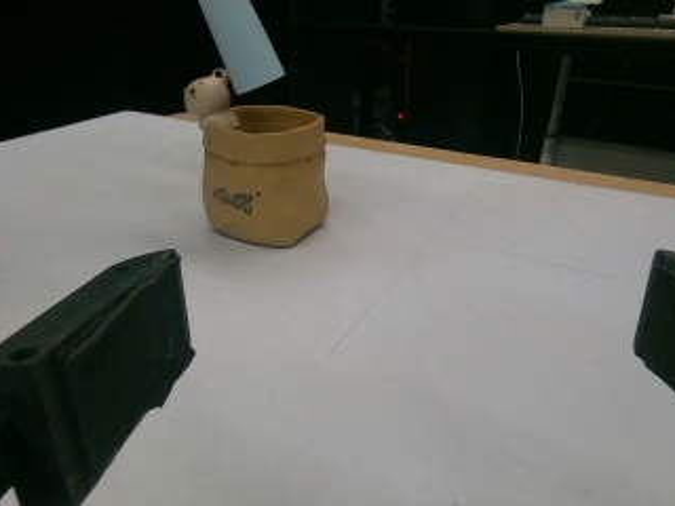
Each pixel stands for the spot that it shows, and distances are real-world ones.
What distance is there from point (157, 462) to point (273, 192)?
0.534ft

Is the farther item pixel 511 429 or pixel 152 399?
pixel 511 429

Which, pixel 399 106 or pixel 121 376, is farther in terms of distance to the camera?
pixel 399 106

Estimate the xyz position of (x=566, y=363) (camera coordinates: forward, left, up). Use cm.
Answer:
(20.2, -10.5, -5.1)

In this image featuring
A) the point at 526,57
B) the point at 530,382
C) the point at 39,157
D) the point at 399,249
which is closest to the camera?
the point at 530,382

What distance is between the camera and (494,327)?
22.6 centimetres

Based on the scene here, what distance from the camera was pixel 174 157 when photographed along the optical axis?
480 mm

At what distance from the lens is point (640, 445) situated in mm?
163

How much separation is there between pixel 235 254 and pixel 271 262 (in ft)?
0.092

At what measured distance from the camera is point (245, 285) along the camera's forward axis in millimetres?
270

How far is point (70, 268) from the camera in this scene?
29.4 cm

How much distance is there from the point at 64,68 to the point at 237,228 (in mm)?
1158

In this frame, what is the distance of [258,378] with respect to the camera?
0.673ft

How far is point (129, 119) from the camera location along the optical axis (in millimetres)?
618

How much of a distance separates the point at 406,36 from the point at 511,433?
1109mm

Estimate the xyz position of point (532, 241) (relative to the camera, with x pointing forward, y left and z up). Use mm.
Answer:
(300, -132, 8)

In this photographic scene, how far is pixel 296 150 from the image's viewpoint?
278 millimetres
